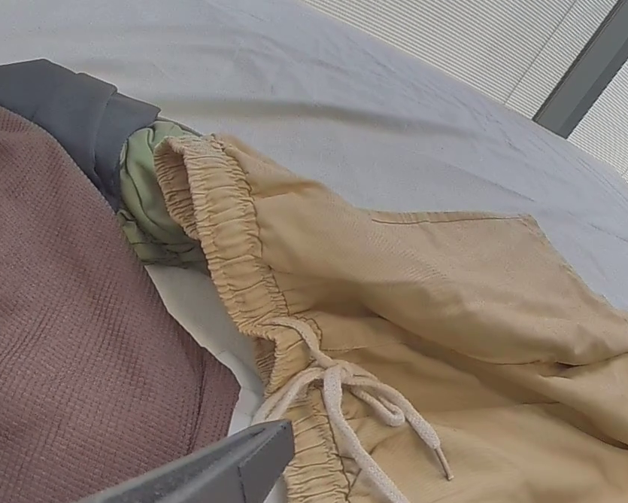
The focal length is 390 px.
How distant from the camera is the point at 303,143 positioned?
42.0 centimetres

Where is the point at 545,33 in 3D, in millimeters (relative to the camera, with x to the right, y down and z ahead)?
(772, -799, 1095)

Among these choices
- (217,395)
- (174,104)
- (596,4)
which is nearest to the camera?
(217,395)

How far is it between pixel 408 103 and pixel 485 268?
16.57 inches

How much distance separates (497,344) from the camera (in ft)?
0.741

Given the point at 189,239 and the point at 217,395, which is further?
the point at 189,239

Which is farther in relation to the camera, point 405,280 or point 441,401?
point 441,401

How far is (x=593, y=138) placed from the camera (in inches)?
49.31

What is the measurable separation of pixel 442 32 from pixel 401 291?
123.8 centimetres

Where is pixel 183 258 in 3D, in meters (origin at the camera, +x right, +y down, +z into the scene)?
(-0.084, 0.005, 0.261)

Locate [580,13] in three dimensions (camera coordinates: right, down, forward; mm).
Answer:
(891, -884, 1025)

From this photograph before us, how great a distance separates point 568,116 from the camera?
1178mm

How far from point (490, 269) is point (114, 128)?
1.168ft

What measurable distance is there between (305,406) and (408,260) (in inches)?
3.80

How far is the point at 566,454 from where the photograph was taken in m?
0.225

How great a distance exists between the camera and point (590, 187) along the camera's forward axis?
0.848m

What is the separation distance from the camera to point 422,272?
20.7cm

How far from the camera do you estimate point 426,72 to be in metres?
0.955

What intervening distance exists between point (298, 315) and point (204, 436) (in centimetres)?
7.6

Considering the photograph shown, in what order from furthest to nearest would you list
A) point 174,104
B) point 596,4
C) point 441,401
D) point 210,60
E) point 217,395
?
point 596,4, point 210,60, point 174,104, point 441,401, point 217,395

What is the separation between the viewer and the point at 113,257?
0.206 m

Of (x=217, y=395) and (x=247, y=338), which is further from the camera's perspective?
(x=247, y=338)

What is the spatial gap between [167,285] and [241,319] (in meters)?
0.069
